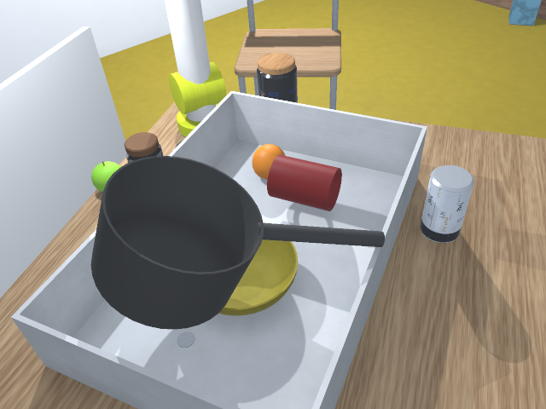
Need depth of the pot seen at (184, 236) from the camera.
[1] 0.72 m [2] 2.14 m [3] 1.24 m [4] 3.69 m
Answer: [1] 0.72 m
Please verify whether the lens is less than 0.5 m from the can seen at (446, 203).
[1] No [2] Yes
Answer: [1] No
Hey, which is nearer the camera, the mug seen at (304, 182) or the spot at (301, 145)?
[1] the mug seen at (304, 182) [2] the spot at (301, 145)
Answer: [1] the mug seen at (304, 182)
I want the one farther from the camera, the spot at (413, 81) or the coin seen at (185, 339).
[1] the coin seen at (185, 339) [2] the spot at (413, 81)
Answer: [2] the spot at (413, 81)
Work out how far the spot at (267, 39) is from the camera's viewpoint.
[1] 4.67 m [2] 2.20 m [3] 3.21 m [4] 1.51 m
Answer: [2] 2.20 m
